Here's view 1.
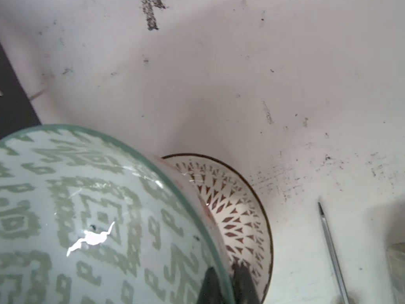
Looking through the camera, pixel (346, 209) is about 20.8 centimeters away.
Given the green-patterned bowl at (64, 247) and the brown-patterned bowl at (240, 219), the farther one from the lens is the brown-patterned bowl.
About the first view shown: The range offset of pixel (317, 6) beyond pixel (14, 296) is 9.8 centimeters.
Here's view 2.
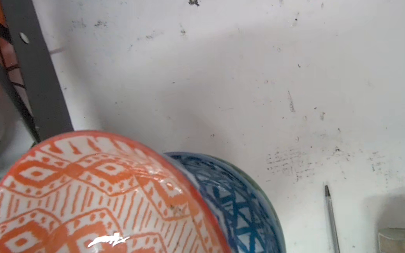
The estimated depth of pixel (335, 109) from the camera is 24.7 centimeters.
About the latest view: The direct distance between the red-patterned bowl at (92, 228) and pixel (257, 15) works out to 23.9 centimeters.
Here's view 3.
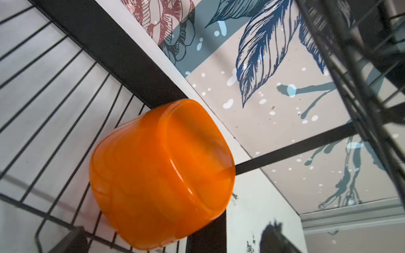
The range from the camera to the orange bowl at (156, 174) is 12.7 centimeters.
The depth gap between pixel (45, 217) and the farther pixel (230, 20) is 26.5 centimeters.
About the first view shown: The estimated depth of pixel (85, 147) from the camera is 10.8 centimeters.
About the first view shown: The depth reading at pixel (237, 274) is 8.9 centimeters.
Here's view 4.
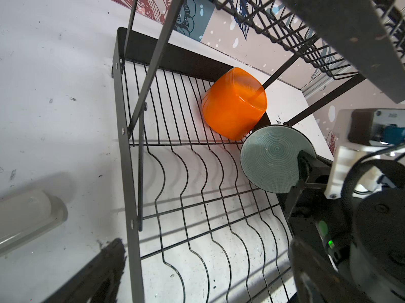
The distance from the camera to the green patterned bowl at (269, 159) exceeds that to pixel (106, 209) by 8.4 centimeters.
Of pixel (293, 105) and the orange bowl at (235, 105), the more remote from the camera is pixel (293, 105).
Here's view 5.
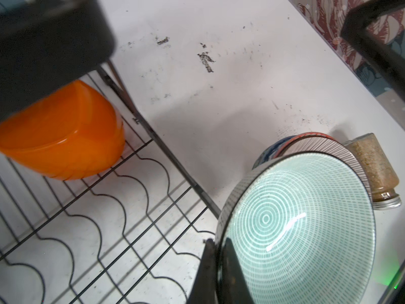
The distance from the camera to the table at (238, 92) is 32.6 centimeters.
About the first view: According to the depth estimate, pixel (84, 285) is 14.4 centimeters from the camera.
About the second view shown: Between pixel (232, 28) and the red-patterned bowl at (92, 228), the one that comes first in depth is the red-patterned bowl at (92, 228).
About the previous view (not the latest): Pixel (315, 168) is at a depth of 20.8 centimeters.
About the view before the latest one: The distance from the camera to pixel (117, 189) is 22.1 centimeters.
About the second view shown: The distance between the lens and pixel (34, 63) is 21.8 centimeters.
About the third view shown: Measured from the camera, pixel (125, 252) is 15.6 centimeters away.
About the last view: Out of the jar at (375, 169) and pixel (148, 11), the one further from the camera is pixel (148, 11).
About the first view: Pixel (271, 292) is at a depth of 21.5 centimeters.
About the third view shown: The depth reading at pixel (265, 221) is 44.2 centimeters.
